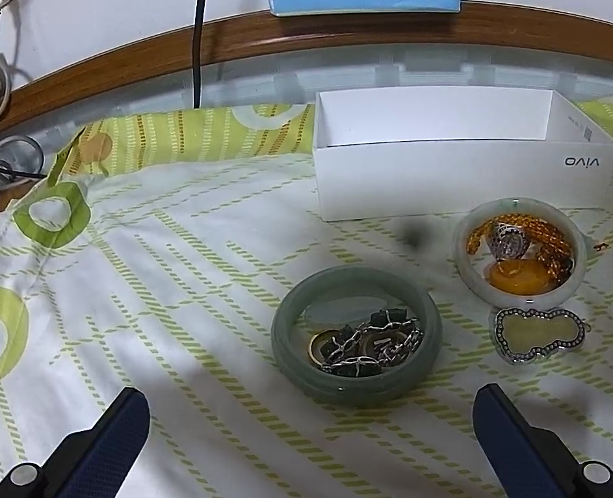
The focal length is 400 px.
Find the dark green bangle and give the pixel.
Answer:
[357,334]

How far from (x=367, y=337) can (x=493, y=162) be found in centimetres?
11.7

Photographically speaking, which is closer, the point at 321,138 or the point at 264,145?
the point at 321,138

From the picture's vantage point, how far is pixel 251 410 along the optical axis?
145mm

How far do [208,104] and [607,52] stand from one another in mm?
406

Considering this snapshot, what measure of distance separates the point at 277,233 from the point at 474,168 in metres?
0.113

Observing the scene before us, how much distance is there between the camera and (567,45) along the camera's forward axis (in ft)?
0.911

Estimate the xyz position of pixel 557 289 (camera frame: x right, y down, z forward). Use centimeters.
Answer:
(11.4, 1.7, 15.5)

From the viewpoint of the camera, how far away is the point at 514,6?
0.272m

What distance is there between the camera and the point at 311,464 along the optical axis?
12.6 cm

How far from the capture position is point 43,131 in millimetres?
383

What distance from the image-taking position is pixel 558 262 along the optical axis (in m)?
0.167

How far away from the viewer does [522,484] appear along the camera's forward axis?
71 mm

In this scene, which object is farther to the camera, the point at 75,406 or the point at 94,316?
the point at 94,316

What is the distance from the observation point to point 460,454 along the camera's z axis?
0.119m

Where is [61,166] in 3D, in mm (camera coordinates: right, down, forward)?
(-215, -76, 300)

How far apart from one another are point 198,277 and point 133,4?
31.0 centimetres

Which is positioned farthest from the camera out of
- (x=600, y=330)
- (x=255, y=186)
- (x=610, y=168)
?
(x=255, y=186)
